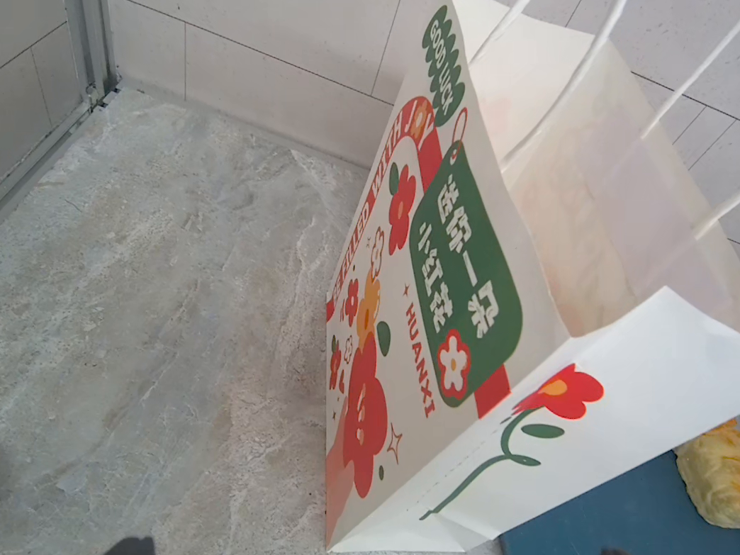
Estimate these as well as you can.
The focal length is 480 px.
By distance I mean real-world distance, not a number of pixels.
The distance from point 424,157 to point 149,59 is 18.7 in.
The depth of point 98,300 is 15.8 in.
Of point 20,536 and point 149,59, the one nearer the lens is point 20,536.
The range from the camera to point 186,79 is 23.0 in.
